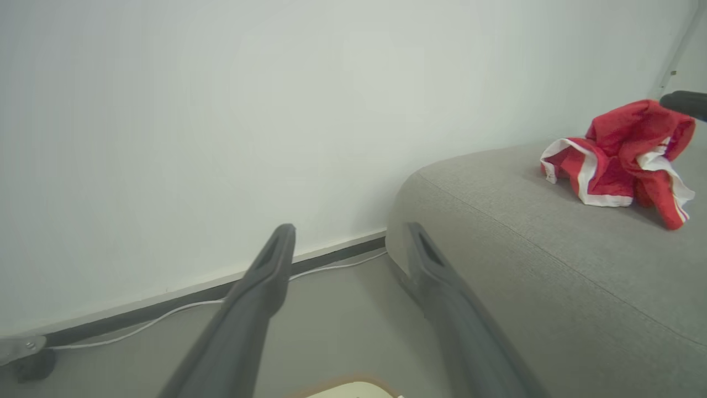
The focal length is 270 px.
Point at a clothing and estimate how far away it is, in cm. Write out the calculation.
Position in the image: (618, 166)
Edges: (608, 207), (640, 100)
Span in pixels = sqrt((640 - 608)^2 + (207 - 100)^2) = 112 px
Real span: about 16.5 cm
Depth = focal length * real span / span in pixels = 270 * 16.5 / 112 = 39.8 cm
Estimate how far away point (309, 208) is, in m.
0.703
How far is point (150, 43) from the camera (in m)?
0.389
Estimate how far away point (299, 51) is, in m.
0.496
